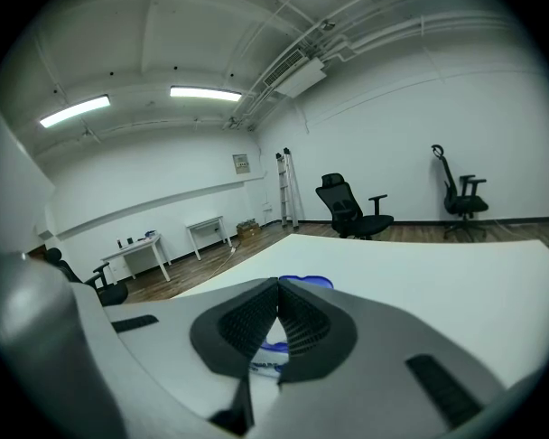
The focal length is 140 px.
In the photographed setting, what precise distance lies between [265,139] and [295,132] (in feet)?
3.643

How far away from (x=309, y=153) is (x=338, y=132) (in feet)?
2.407

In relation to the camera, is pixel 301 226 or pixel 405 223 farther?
pixel 301 226

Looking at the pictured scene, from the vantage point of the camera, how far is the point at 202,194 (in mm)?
2994

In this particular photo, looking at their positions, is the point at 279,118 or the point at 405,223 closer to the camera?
the point at 405,223

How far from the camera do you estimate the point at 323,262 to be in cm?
35.2

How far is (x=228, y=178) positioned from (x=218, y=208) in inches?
31.55

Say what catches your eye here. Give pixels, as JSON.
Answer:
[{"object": "pack", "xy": [265, 365]}]

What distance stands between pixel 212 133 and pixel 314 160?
261.5 centimetres

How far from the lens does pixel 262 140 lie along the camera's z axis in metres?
3.544

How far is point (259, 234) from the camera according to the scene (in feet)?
11.151

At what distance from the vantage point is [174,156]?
2.495 meters

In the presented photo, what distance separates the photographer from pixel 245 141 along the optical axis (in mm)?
3534

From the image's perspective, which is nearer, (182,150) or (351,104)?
(351,104)

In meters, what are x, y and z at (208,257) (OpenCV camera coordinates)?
(-1.353, 0.789, 2.610)

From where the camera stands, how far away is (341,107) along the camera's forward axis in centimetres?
180.2

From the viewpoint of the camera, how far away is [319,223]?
9.901 ft

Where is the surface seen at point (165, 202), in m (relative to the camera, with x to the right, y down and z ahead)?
(-2.352, -0.343, 2.514)
